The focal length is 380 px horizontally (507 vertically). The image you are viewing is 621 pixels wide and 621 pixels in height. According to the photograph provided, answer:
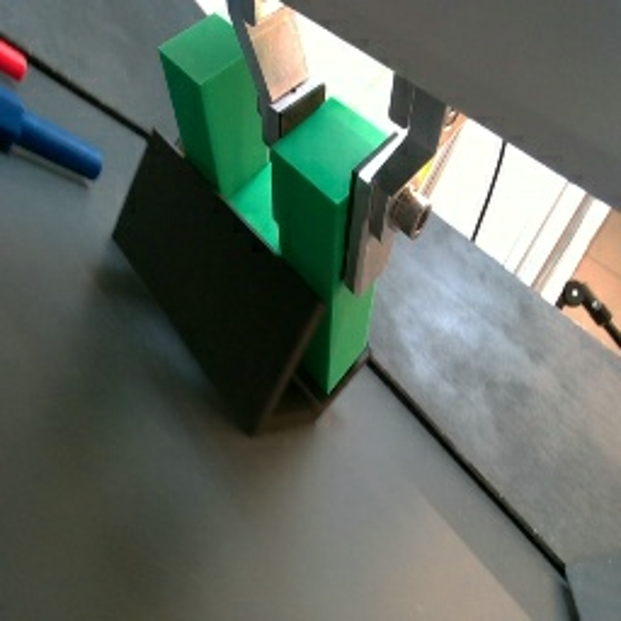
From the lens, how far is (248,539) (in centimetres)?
10.9

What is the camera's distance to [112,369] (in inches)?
4.90

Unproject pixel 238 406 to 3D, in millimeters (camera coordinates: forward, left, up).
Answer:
(153, 26, -28)

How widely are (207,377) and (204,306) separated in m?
0.02

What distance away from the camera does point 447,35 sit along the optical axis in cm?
6.2

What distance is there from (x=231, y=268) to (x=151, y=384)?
0.05 m

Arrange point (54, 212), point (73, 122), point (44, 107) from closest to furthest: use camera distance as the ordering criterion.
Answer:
1. point (54, 212)
2. point (44, 107)
3. point (73, 122)

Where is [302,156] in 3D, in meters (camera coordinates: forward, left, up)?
(0.118, 0.000, 0.037)

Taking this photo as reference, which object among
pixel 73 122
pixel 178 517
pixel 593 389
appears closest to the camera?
pixel 178 517

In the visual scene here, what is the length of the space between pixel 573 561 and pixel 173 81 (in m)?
0.36

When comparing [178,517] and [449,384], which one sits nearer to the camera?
[178,517]

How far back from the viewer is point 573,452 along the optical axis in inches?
12.93

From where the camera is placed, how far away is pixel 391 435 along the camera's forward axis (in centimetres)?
26.3

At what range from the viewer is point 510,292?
0.42 metres

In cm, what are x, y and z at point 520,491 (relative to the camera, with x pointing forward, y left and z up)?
(31.0, -17.9, -11.0)

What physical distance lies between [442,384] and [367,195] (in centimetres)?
28.7

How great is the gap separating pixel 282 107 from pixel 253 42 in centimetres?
1.6

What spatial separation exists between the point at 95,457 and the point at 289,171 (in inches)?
3.19

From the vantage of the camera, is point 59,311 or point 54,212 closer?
point 59,311

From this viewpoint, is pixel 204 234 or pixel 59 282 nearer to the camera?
pixel 59 282

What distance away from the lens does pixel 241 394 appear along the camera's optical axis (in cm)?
15.3

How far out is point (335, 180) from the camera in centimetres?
11.3

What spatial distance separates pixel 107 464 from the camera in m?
0.10
